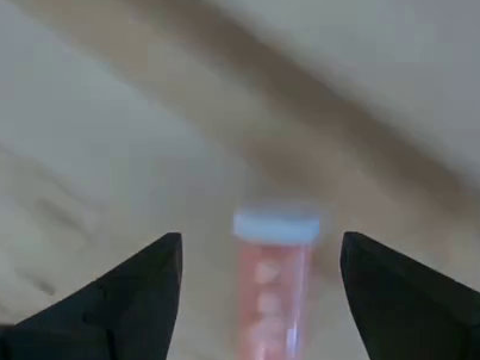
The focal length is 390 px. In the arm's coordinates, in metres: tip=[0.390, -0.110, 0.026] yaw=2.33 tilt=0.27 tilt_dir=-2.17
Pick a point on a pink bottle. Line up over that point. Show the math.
Pink bottle: at (275, 230)
Going straight down, the gripper lands at: (263, 222)
Gap right in the image ≈ 0.004 m
Gap up in the image ≈ -0.003 m
Image right, in the arm's axes = (cos(yaw), sin(yaw)) = (cos(2.33), sin(2.33)) = (-0.688, 0.725)
Image up, in the arm's axes = (-sin(yaw), cos(yaw)) = (-0.725, -0.688)
Move = gap right * image right + gap up * image up = 0.004 * (-0.688, 0.725) + (-0.003) * (-0.725, -0.688) = (-0.001, 0.005) m
Goal = tip + move = (0.390, -0.110) + (-0.001, 0.005) = (0.389, -0.105) m
Length of the move = sqrt((-0.001)^2 + 0.005^2) = 0.005 m
Already lined up (within 0.02 m)? 0.005 < 0.02, so yes
